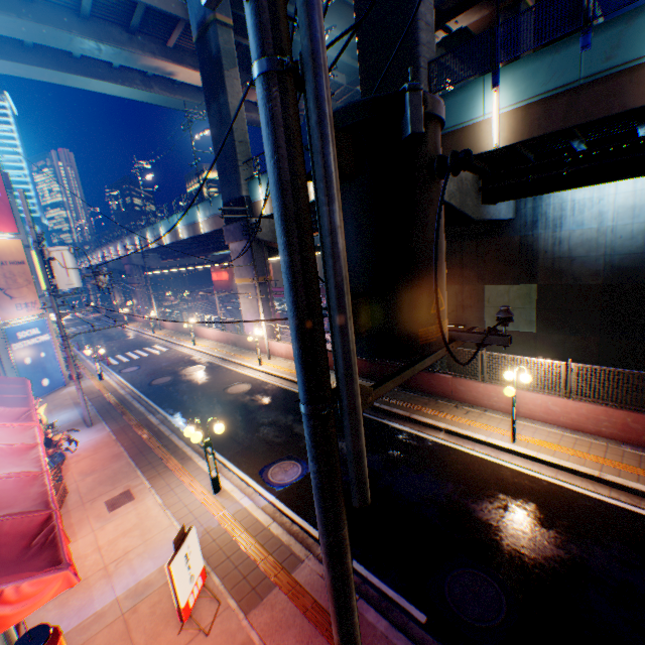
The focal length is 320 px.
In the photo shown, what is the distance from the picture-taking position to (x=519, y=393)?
1102cm

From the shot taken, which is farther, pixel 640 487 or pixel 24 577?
pixel 640 487

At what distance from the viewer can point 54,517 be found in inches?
164

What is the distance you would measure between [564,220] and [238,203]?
2045 cm

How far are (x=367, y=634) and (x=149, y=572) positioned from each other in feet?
15.8

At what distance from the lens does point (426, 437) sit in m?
11.0

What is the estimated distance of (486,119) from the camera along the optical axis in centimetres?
1188

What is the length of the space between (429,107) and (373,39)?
51.7ft

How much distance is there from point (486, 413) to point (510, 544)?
5329mm

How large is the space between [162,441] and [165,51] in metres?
31.2

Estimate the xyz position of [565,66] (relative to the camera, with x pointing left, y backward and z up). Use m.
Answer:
(-7.56, -10.02, 7.97)

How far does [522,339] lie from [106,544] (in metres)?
22.7

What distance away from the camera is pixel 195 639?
568cm

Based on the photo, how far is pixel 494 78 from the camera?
1137 cm

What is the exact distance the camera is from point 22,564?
349cm

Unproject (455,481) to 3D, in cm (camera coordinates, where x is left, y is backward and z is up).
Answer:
(-367, -892, -439)

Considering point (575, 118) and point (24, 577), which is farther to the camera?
point (575, 118)

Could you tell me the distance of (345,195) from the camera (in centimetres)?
209

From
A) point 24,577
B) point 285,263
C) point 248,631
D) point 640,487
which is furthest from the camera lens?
point 640,487

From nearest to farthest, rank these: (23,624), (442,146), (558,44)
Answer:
(23,624), (558,44), (442,146)

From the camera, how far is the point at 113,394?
18.0 metres

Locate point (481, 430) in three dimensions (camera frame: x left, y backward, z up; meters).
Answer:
(-5.27, -10.71, -3.60)
